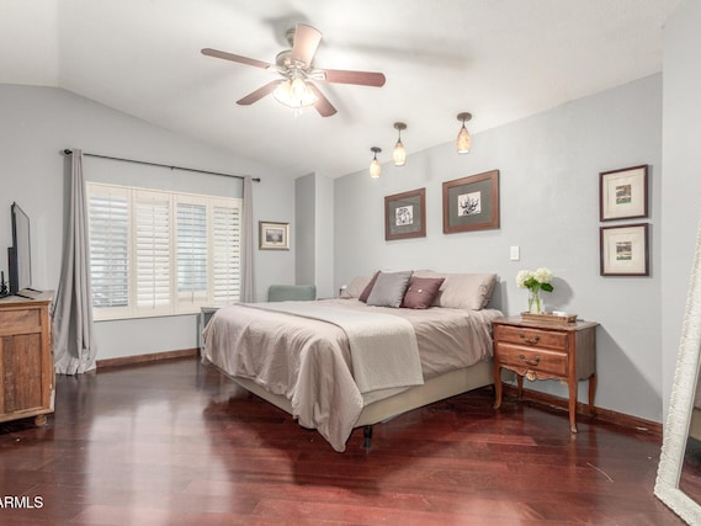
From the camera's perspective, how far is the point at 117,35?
3.01 meters

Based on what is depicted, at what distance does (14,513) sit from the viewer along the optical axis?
5.67 feet

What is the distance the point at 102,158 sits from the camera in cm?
433

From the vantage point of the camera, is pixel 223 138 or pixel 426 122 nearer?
pixel 426 122

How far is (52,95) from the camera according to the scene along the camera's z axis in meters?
4.10

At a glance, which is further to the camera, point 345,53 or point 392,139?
point 392,139

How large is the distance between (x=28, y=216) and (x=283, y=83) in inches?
130

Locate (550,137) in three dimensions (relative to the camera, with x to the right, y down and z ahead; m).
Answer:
(1.63, -1.02, 3.17)

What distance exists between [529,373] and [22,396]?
11.5ft

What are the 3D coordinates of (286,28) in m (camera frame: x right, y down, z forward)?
(-0.44, -1.60, 2.66)

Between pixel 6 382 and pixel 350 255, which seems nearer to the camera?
pixel 6 382

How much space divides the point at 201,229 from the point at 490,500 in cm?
433

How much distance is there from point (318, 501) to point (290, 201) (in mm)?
4474

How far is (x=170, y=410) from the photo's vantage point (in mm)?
2972

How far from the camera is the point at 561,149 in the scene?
311 cm

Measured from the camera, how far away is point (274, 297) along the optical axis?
17.2 feet

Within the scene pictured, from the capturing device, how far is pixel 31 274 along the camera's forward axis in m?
3.95

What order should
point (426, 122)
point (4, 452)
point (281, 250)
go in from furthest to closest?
point (281, 250) > point (426, 122) > point (4, 452)

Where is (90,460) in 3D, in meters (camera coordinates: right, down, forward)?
(-1.47, 1.12, 2.20)

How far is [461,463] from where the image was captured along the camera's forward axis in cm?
217

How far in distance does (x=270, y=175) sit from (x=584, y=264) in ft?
13.4

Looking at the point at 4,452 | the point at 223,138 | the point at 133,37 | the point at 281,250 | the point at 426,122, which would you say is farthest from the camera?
the point at 281,250

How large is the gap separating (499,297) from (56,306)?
14.6ft
